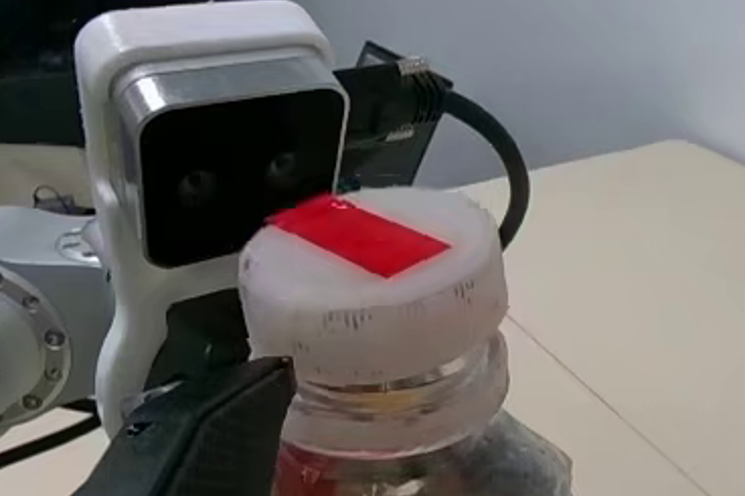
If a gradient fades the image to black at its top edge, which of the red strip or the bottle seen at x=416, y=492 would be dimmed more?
The red strip

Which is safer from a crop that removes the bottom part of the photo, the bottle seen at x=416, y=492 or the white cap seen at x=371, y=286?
The white cap

